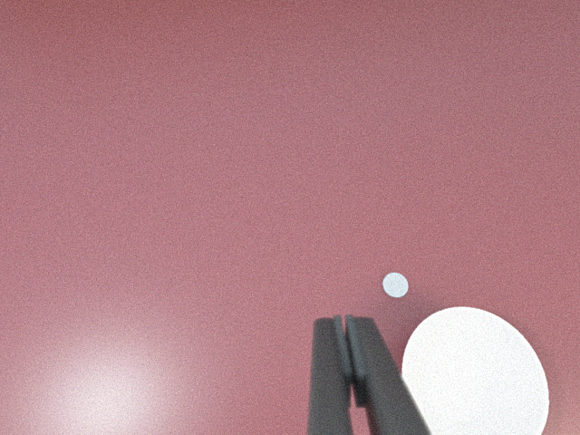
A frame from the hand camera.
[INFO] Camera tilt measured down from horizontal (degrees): 66°
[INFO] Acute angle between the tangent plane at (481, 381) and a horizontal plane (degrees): 0°
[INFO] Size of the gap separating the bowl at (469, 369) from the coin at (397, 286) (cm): 3.1 cm
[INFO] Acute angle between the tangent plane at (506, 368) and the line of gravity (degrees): 40°
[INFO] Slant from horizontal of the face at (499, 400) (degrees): 47°
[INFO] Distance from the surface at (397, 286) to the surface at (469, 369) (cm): 7.0 cm
